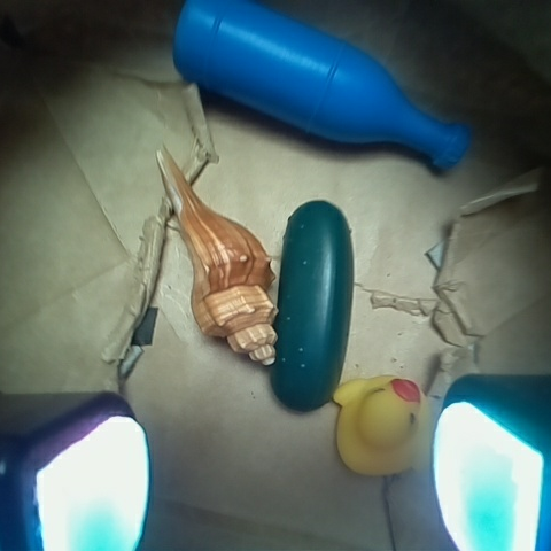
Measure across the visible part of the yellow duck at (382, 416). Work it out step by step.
Real size ~ 3.3 cm
Opposite edges: (380, 377), (387, 474)
Size in the image = sqrt((387 - 380)**2 + (474 - 377)**2) = 97 px
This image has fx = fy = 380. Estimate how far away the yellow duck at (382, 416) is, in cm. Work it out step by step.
Distance from the camera = focal length * real size / size in the image = 380 * 3.3 / 97 = 12.9 cm
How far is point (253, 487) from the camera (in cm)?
13.4
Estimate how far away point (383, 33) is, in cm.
15.1
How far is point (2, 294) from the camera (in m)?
0.134
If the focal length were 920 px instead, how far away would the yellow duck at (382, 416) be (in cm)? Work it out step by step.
Distance from the camera = focal length * real size / size in the image = 920 * 3.3 / 97 = 31.3 cm
